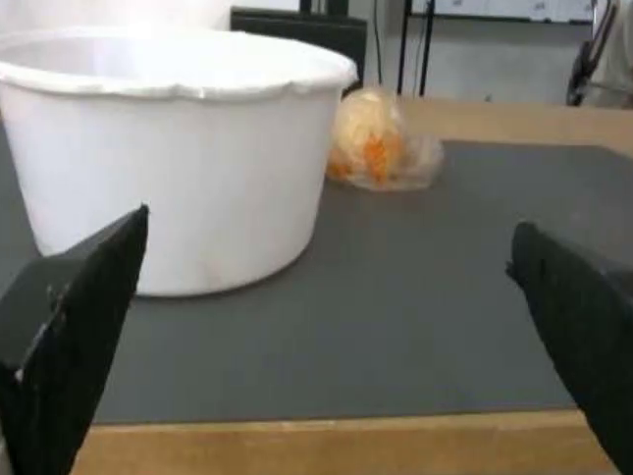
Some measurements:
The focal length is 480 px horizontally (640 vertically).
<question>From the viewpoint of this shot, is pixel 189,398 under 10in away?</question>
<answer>yep</answer>
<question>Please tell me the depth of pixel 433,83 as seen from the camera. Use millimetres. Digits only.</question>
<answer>3024</answer>
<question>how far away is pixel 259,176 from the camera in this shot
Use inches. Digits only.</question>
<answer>10.3</answer>
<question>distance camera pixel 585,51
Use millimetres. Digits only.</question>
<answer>2279</answer>
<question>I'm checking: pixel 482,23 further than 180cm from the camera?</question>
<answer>yep</answer>
